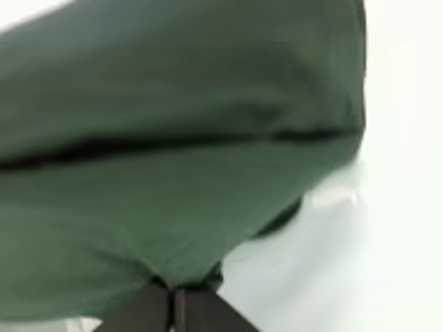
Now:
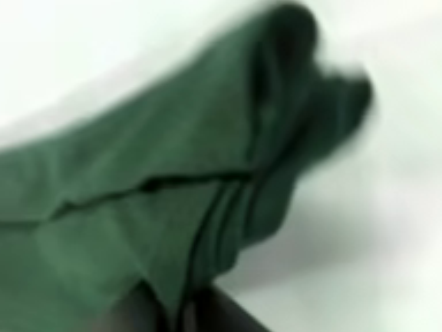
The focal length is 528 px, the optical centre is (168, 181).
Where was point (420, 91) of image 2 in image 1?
out of view
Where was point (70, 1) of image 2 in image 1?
out of view
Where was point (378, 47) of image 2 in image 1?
out of view
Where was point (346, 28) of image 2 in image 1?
out of view
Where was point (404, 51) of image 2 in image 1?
out of view
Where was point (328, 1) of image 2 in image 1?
out of view
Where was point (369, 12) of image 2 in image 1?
out of view
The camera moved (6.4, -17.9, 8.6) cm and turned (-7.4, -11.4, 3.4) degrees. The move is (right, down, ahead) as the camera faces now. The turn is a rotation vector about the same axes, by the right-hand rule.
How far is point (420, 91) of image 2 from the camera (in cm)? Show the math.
In image 1: out of view, so can't triangulate
Depth ≈ 17.7 cm
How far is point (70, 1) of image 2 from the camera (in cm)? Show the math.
In image 1: out of view, so can't triangulate
Depth ≈ 29.5 cm
